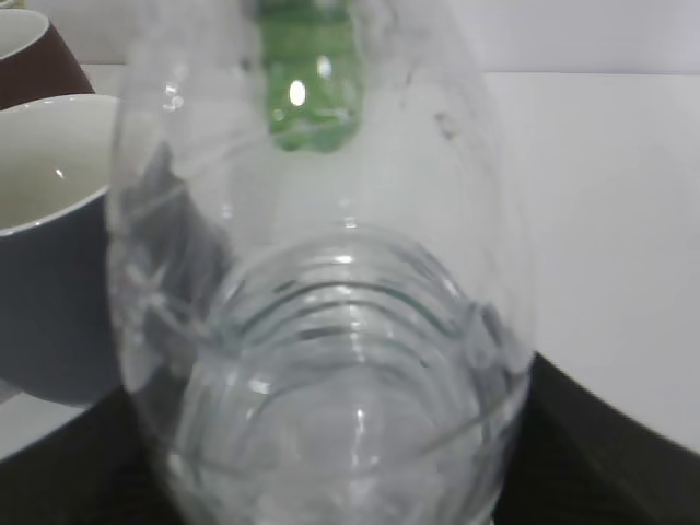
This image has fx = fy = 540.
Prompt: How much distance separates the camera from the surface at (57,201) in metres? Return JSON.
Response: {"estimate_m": 0.185}

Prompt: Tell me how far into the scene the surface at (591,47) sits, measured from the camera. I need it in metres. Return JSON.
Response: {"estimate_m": 0.360}

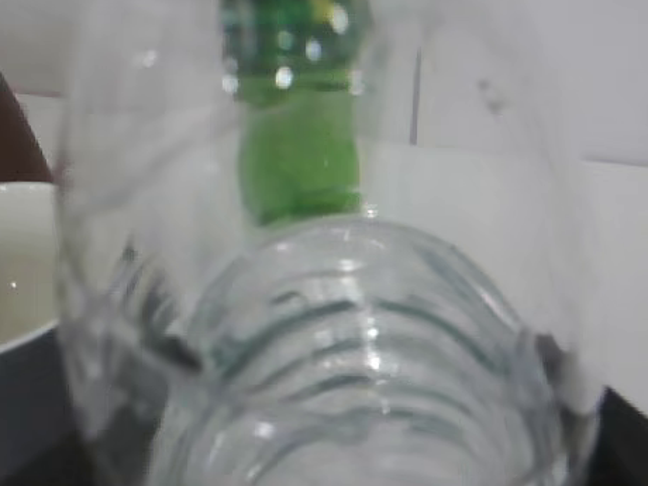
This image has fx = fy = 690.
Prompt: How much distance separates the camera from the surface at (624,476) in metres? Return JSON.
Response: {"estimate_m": 0.074}

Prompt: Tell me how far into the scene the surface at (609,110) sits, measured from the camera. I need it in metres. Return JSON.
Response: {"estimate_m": 0.389}

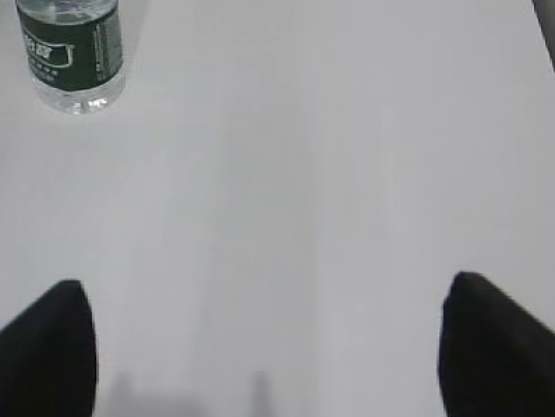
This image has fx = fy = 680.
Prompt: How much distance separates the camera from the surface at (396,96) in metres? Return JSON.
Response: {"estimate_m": 0.519}

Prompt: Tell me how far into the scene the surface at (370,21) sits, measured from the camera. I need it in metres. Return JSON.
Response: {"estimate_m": 0.573}

